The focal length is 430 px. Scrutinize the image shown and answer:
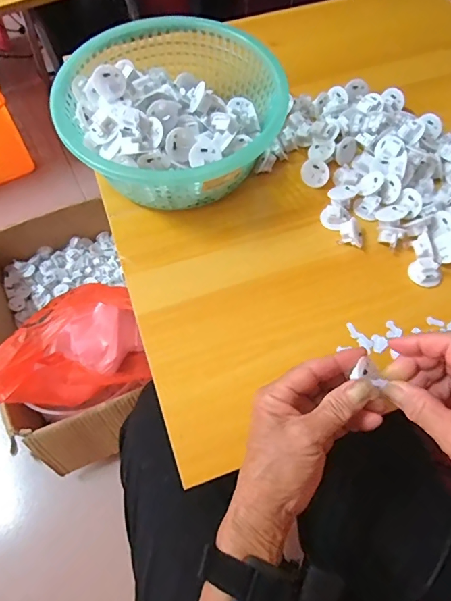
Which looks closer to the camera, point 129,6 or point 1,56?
point 129,6

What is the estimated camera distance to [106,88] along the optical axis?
433 mm

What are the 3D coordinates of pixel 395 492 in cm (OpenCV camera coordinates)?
(19.2, 21.6, 48.1)

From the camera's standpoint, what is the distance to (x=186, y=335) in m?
0.409

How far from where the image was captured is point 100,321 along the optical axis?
2.714ft

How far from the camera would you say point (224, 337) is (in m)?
0.412

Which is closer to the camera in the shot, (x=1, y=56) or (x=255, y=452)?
(x=255, y=452)

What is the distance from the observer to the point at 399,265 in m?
0.461

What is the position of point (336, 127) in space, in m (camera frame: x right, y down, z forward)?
(0.131, -0.204, 0.505)

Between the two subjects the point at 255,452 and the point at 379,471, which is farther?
the point at 379,471

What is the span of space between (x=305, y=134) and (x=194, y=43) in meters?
0.170

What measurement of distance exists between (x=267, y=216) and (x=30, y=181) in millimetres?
960

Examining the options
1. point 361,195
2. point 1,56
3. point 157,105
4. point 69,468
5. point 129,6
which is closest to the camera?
point 157,105

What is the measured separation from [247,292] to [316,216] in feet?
0.415

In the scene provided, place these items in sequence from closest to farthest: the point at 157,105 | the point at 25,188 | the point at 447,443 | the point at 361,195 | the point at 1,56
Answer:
the point at 447,443 < the point at 157,105 < the point at 361,195 < the point at 25,188 < the point at 1,56

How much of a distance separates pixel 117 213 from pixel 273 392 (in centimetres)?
27.4

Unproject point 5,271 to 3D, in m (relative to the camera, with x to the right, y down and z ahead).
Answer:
(-0.494, -0.066, 0.960)

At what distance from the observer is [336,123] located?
1.681 ft

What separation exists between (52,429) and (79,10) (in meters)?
1.012

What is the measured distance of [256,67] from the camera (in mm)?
489

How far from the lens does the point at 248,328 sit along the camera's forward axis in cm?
42.0

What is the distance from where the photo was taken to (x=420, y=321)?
1.414 ft

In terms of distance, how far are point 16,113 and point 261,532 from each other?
1.375 metres
